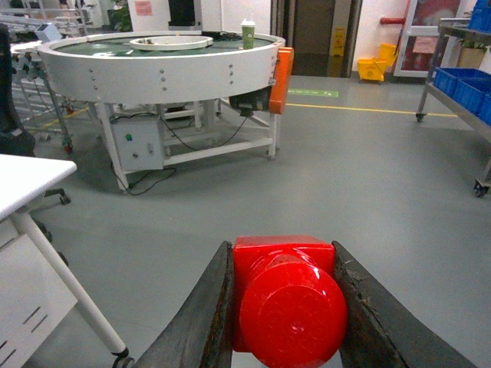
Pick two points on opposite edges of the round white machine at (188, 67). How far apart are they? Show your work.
Real size ≈ 135.5 cm
Endpoints: (45, 67), (274, 67)
Size in the image = 274 - 45 = 229 px
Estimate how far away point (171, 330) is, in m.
0.065
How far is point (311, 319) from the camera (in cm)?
7.0
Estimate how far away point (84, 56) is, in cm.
160.6
